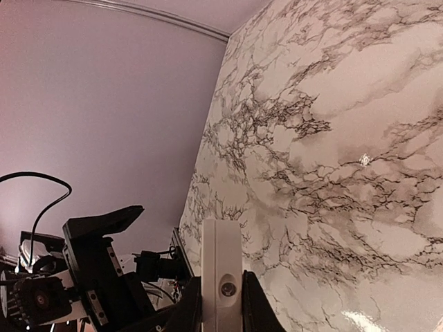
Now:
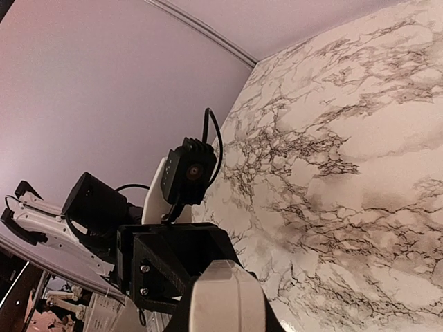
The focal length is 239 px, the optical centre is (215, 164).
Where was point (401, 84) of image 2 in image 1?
[358, 30]
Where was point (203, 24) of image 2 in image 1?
[168, 14]
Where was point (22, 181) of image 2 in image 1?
moved
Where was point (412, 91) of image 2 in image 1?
[370, 35]
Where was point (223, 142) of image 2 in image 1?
[214, 122]
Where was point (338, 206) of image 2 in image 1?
[317, 166]
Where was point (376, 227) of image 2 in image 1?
[354, 181]
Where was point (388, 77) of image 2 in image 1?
[345, 26]
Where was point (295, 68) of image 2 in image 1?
[262, 35]
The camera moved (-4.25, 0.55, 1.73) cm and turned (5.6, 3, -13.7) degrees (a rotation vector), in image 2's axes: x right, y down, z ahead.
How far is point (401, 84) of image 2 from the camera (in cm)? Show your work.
In image 1: (358, 30)
Lens distortion: too large to triangulate
Depth ≈ 22.2 cm
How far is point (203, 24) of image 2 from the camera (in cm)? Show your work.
In image 1: (168, 14)
Lens distortion: too large to triangulate
Depth ≈ 73.5 cm
